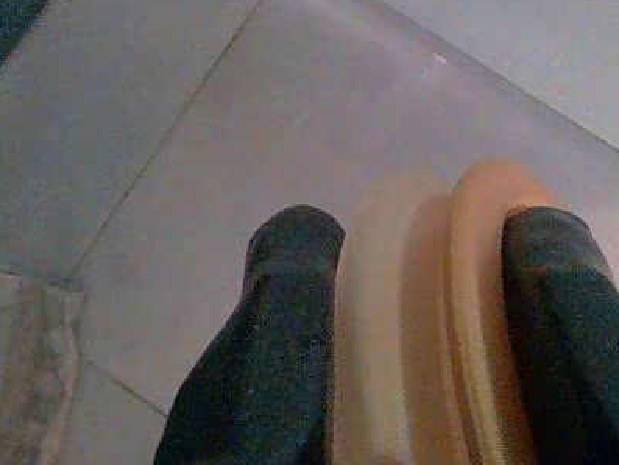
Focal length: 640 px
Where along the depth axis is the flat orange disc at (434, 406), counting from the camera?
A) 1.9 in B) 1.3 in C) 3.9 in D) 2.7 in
D) 2.7 in
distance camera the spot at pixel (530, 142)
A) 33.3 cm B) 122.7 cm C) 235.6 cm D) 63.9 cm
D) 63.9 cm
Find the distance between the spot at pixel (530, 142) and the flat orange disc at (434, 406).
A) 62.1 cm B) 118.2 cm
A) 62.1 cm
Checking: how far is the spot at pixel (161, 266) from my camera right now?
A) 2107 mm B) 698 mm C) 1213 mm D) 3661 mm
B) 698 mm
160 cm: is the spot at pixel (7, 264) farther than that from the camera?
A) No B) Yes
A) No
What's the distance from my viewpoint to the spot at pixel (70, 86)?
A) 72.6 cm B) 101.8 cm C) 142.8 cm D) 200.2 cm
A) 72.6 cm
